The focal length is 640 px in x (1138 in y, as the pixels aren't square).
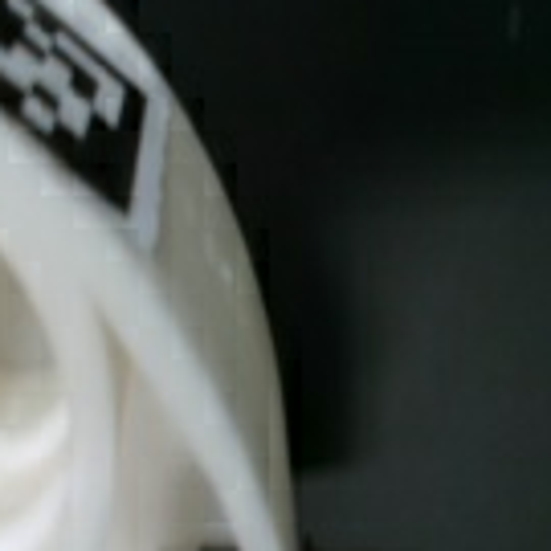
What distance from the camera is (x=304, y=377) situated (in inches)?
3.64

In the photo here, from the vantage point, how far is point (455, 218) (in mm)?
88

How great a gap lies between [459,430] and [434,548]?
0.041 feet

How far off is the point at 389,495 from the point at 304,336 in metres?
0.021

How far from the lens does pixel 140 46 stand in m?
0.077

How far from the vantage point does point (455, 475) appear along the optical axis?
99 millimetres

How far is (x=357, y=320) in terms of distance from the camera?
0.298 ft

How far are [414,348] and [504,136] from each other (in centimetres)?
2.0

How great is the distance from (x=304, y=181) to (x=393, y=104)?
1.3 centimetres

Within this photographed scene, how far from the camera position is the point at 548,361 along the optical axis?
3.76 inches

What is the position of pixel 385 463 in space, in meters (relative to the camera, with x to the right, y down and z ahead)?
(0.016, 0.016, 0.098)

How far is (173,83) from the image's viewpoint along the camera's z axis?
79mm

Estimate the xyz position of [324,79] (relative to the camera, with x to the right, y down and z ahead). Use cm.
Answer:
(0.6, -1.4, 8.1)

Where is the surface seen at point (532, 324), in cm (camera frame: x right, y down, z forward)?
(3.6, 0.4, 9.4)

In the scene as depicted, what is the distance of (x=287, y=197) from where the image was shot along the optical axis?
85mm

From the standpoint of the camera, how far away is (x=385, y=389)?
0.094m

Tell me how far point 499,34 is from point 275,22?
1.11 inches
